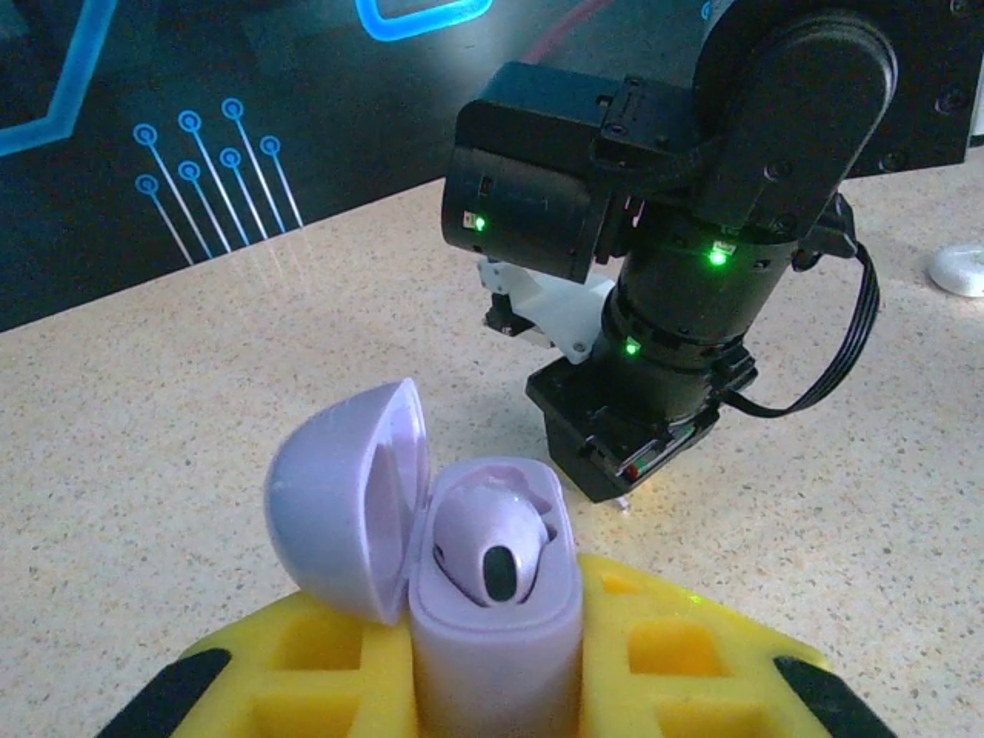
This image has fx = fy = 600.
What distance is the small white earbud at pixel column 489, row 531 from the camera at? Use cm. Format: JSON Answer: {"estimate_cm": 6.5}
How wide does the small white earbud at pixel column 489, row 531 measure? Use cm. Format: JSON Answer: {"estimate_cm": 1.3}
